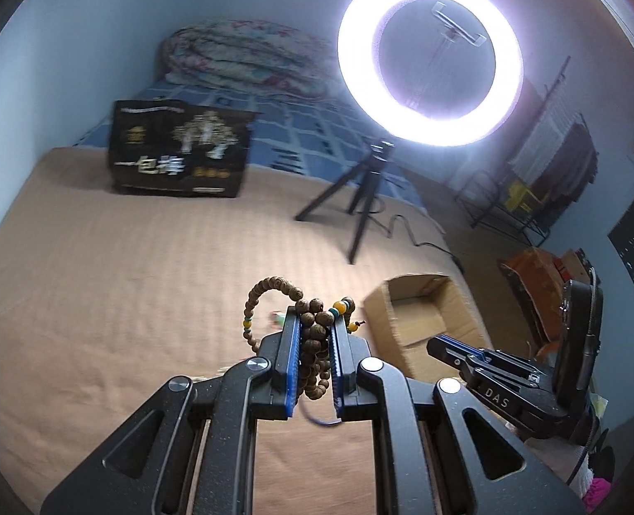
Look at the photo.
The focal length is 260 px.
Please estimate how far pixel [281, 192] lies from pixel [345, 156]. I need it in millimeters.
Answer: 354 mm
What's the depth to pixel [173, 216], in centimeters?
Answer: 33.9 cm
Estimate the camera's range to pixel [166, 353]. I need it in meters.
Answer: 0.224 m
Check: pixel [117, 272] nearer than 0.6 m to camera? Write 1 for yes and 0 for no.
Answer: 1
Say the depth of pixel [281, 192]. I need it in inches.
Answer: 18.6 in
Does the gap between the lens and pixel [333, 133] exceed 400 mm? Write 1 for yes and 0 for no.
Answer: 1
